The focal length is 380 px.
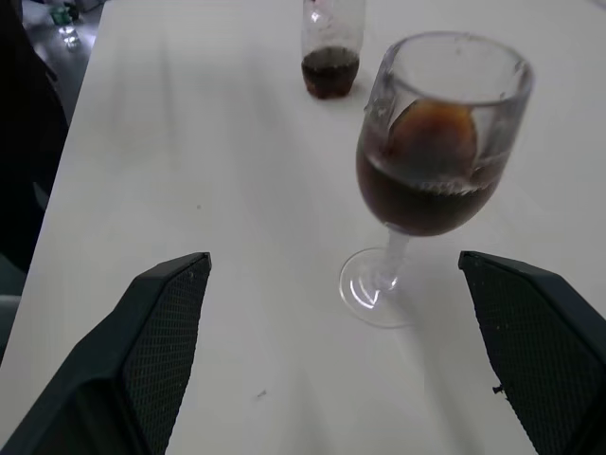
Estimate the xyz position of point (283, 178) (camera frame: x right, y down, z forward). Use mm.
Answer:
(-12, -46, 352)

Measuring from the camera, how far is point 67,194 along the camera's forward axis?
334 millimetres

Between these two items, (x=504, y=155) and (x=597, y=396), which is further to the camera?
(x=504, y=155)

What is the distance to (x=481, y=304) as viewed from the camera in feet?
0.309

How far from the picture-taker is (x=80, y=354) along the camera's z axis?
0.060m

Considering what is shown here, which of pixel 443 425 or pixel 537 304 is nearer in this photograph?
pixel 537 304

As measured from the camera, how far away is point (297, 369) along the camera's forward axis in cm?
24.2

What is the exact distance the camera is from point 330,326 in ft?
0.861

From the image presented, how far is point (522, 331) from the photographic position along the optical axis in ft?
0.250

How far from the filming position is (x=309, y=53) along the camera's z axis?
0.394m

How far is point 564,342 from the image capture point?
0.210 feet

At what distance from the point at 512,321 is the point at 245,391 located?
0.189 m

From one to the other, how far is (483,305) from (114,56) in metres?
0.543

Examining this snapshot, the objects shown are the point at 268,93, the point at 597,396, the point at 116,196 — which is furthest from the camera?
the point at 268,93

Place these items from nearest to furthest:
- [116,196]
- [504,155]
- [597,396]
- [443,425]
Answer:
1. [597,396]
2. [504,155]
3. [443,425]
4. [116,196]

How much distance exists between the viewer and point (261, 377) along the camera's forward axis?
237mm

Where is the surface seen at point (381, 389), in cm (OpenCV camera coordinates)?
(5.4, 10.3, 23.8)

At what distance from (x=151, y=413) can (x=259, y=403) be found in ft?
0.587

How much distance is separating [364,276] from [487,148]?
0.155 m

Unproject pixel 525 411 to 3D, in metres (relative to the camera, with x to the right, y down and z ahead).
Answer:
(0.047, 0.037, 0.075)

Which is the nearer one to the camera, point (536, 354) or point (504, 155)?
point (536, 354)

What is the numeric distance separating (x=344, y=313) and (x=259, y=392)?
0.262 feet

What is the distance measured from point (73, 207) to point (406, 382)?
0.305 m
